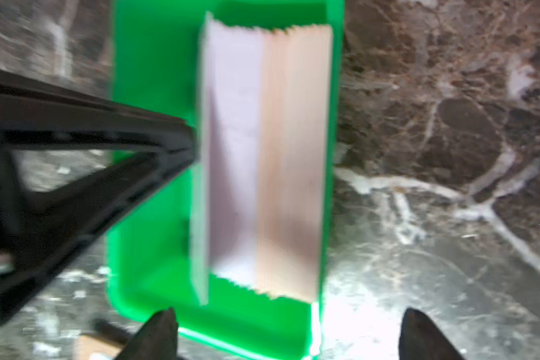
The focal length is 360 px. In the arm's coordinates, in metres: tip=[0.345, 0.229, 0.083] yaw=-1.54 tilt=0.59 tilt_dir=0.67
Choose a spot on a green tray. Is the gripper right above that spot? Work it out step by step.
Green tray: at (269, 331)
Spot straight below the gripper: (308, 291)
Error right in the image ≈ -0.021 m
Error up in the image ≈ -0.023 m
Image right, in the arm's axes = (cos(yaw), sin(yaw)) = (cos(-1.54), sin(-1.54)) = (0.031, -1.000)
Image up, in the arm's axes = (-sin(yaw), cos(yaw)) = (1.000, 0.031)
Move = error right * image right + error up * image up = -0.021 * (0.031, -1.000) + (-0.023) * (1.000, 0.031) = (-0.024, 0.020) m
Goal = tip + move = (0.345, 0.229) + (-0.024, 0.020) = (0.321, 0.249) m
Distance to move = sqrt((-0.024)^2 + 0.020^2) = 0.031 m
Lined up (within 0.02 m)? 0.031 >= 0.02, so no
